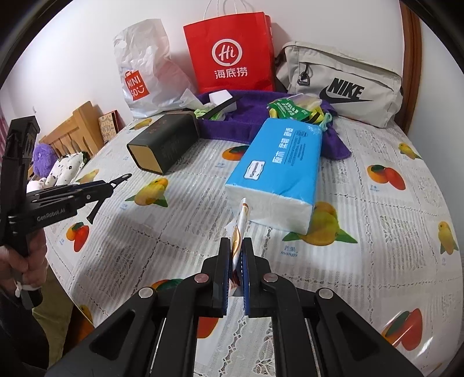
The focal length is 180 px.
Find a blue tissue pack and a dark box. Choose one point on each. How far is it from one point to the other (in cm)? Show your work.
Blue tissue pack: pixel (276, 174), depth ≈ 16.9 cm
Dark box: pixel (155, 149), depth ≈ 25.3 cm
Gap across the image ≈ 17.3 cm
Depth gap = 25.3 − 16.9 = 8.4 cm
Total distance = √(gap across the image² + depth gap²) = √(17.3² + 8.4²) = 19.2 cm
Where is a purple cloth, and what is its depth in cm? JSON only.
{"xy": [240, 126], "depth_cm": 29.8}
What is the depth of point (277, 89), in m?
0.455
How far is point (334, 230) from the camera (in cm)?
18.2
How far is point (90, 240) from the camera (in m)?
0.213
